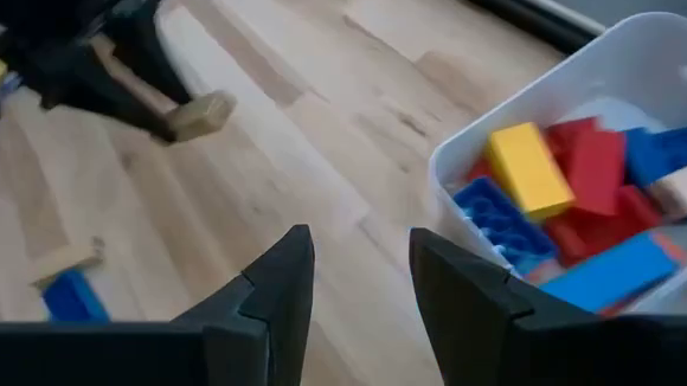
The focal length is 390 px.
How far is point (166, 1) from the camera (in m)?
0.55
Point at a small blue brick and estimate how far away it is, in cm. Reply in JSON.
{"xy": [512, 232], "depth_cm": 24.3}
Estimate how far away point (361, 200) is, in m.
0.34
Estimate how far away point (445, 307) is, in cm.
8.0
